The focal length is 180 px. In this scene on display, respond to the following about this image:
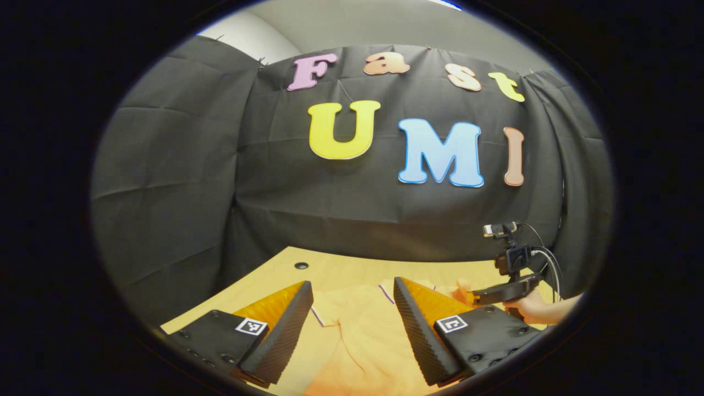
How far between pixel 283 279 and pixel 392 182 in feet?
1.990

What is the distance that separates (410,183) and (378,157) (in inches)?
7.29

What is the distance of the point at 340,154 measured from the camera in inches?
29.65

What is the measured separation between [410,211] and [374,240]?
20.7cm

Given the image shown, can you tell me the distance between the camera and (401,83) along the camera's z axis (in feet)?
2.148

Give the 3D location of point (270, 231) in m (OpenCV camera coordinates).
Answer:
(-0.444, 0.179, 0.870)

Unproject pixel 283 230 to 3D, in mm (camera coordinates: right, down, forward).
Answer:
(-354, 160, 848)

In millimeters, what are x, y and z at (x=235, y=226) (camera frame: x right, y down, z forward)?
(-739, 173, 926)

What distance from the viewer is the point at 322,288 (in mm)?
508

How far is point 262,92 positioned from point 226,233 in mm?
1069

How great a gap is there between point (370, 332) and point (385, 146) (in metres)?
0.757

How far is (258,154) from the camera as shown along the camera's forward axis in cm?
85.5

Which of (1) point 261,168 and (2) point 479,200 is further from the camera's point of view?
(1) point 261,168

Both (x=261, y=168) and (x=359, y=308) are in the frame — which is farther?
(x=261, y=168)

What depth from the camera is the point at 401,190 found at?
709mm

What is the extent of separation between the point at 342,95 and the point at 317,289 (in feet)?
3.178

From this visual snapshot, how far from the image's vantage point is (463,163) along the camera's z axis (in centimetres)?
63.8

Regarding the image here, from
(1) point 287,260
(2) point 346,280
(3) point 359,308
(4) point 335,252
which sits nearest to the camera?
(3) point 359,308

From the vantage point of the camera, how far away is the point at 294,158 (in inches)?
31.95

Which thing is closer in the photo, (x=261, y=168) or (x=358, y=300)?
(x=358, y=300)

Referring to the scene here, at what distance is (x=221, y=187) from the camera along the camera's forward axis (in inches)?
33.04

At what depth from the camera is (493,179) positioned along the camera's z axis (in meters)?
0.620

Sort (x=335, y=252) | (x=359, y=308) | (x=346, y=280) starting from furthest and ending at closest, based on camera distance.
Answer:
(x=335, y=252), (x=346, y=280), (x=359, y=308)
